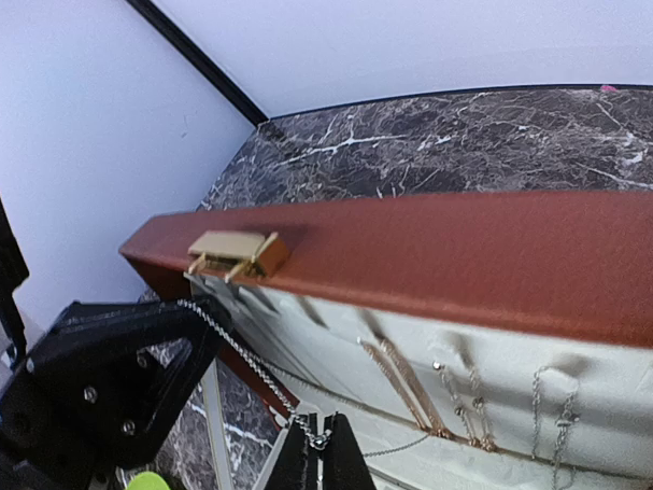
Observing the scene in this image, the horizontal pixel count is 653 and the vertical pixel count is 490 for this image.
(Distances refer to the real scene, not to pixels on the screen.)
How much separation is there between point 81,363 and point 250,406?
0.905 feet

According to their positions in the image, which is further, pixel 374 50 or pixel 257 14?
pixel 257 14

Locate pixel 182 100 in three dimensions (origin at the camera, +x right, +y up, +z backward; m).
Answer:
(-0.319, 0.319, -0.732)

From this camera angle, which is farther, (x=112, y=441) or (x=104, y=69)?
(x=104, y=69)

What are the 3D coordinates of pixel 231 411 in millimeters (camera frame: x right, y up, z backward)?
(-103, -182, -366)

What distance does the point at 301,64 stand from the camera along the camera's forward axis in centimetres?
60.3

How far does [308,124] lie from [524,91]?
1.270 feet

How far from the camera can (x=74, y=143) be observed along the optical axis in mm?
596

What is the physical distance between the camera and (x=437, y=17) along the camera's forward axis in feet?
1.247

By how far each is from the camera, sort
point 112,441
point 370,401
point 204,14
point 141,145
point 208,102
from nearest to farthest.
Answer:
point 112,441
point 370,401
point 204,14
point 141,145
point 208,102

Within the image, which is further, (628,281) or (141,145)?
(141,145)

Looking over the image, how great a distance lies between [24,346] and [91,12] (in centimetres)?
76.8

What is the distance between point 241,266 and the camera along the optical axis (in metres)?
0.080

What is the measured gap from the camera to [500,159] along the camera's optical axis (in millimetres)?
338

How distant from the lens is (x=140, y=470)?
1.282 ft

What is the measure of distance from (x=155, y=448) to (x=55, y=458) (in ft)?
0.140

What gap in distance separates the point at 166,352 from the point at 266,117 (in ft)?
1.913

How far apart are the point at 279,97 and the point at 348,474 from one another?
2.533 ft

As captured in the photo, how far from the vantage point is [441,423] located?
0.426ft

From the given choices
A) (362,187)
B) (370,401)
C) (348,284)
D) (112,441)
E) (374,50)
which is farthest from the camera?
(374,50)

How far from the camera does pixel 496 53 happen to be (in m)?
0.377

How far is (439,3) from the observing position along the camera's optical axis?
14.20 inches

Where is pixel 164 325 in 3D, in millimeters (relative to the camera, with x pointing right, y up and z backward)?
(-57, -28, -119)
